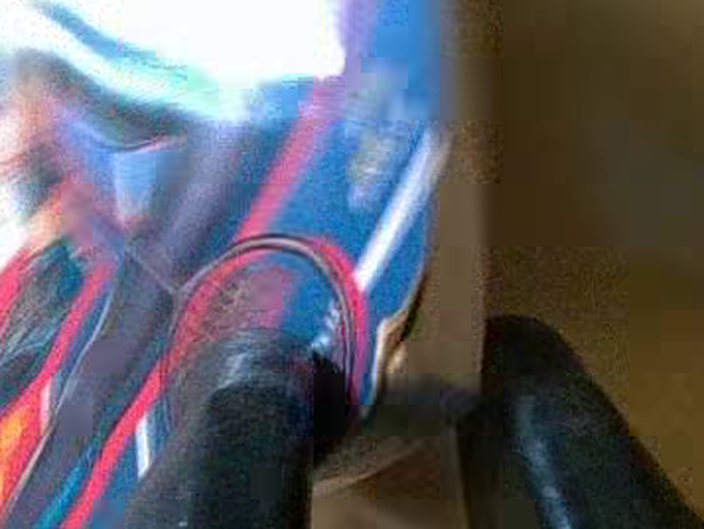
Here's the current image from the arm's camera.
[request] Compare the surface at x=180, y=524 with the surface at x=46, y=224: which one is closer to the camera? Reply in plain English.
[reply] The surface at x=180, y=524 is closer.
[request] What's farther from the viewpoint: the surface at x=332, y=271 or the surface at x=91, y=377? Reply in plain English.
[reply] Looks like the surface at x=91, y=377.
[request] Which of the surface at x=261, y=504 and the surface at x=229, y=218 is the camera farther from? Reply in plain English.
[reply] It's the surface at x=229, y=218.
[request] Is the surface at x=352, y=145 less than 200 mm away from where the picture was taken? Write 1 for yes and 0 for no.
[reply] 1
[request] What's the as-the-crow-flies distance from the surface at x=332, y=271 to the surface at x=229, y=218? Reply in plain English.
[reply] roughly 28 mm
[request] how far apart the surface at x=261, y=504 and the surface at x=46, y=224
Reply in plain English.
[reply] I get 121 mm.
